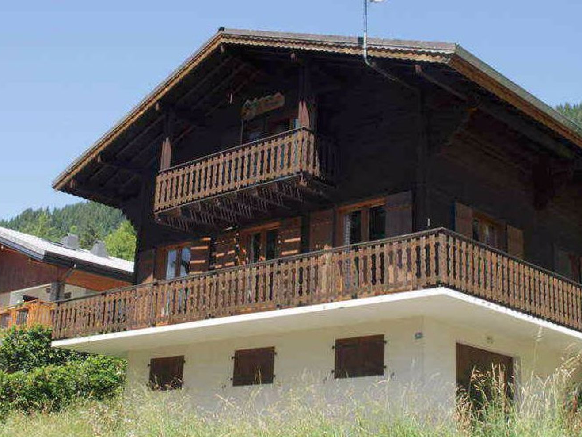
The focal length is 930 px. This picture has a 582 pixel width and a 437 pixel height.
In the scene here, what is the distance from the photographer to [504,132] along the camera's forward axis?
19.2 metres

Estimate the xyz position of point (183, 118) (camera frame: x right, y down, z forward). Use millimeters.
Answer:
(-2511, -2341, 21740)

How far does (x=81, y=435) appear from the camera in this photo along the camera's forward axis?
659 inches

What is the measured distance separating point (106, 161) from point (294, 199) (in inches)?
258

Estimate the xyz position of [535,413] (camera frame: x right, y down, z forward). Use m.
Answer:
(3.44, 2.74, 13.13)

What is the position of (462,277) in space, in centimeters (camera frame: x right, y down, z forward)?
(281, 96, 1531)

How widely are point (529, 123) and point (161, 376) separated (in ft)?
31.8

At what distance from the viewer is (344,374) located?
56.4 feet

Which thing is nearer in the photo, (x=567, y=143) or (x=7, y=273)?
(x=567, y=143)

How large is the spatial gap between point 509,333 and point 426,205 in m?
3.00

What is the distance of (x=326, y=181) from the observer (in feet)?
60.1

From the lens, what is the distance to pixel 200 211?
791 inches

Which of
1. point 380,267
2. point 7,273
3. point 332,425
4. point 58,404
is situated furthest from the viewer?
point 7,273

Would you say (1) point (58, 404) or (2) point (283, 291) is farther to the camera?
(1) point (58, 404)

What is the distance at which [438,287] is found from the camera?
15.0 metres

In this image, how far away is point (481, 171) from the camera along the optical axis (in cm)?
1866

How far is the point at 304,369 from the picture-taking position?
1786 cm

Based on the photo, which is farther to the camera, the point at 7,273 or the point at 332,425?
the point at 7,273

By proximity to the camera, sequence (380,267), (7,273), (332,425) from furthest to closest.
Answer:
(7,273) → (380,267) → (332,425)

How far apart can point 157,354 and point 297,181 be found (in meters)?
5.91

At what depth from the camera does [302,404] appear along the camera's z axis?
17204 mm

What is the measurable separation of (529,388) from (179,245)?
8631 mm

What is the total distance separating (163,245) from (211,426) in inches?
311
